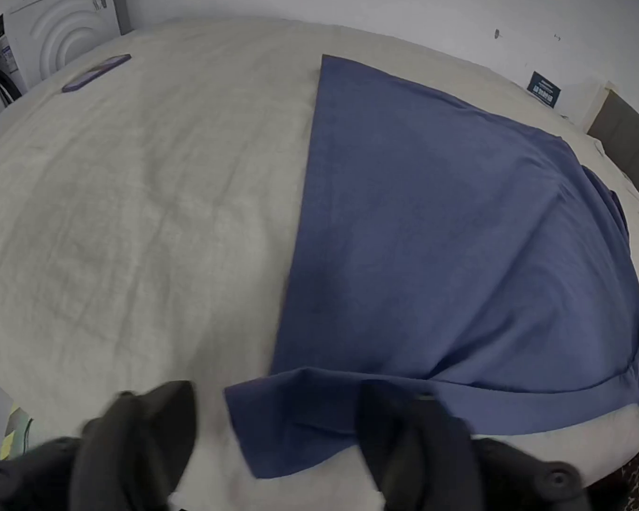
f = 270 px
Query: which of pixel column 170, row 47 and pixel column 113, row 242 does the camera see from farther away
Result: Pixel column 170, row 47
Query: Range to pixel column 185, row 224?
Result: Around 0.161 m
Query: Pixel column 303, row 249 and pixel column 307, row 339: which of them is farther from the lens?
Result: Pixel column 303, row 249
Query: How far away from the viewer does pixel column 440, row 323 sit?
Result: Around 0.152 m
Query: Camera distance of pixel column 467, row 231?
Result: Around 0.203 m
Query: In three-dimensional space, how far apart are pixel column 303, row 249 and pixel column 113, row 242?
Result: Around 0.131 m
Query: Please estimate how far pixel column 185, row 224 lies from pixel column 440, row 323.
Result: Around 0.176 m
